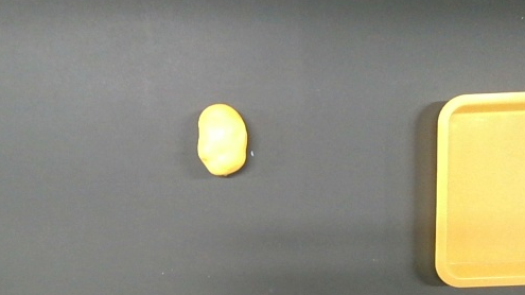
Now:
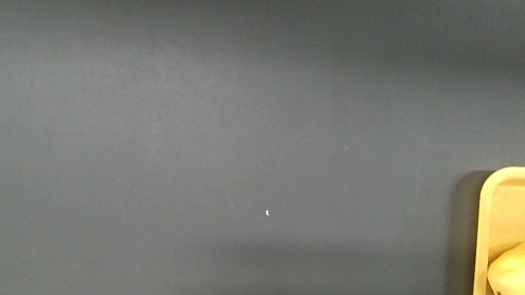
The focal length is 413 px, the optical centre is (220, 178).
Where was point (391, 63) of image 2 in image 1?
[353, 10]
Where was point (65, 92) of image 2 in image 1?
[65, 60]
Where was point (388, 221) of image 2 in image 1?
[359, 153]
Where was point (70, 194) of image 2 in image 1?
[78, 151]
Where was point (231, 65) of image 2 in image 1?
[210, 24]
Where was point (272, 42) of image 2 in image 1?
[244, 1]
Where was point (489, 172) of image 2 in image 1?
[445, 101]
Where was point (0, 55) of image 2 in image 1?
[4, 32]
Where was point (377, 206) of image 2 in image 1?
[348, 140]
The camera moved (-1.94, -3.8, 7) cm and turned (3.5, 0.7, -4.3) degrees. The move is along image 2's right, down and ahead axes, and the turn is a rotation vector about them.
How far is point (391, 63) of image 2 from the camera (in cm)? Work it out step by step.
In image 1: (353, 10)
Lens distortion: small
Without the rotation = (353, 10) rotated by (-3.5, -0.7, 4.3) degrees = (356, 49)
Disparity in x = 356 - 391 = -35 px
Pixels from centre = 356 - 220 = 136 px
Depth = (focal length · move right - pixels from centre · move ahead) / disparity = (413 · (-1.94) - 136 · 7) / (-35) = (-801.22 - 952) / (-35) = -1753.22 / (-35) = 50.1 cm
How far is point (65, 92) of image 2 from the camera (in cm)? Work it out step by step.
In image 1: (65, 60)
Lens distortion: small
Without the rotation = (65, 60) rotated by (-3.5, -0.7, 4.3) degrees = (70, 75)
Disparity in y = 75 - 92 = -17 px
Pixels from centre = 75 - 178 = -103 px
Depth = (focal length · move down - pixels from centre · move ahead) / disparity = (413 · (-3.8) - (-103) · 7) / (-17) = (-1569.4 - (-721)) / (-17) = -848.4 / (-17) = 49.9 cm
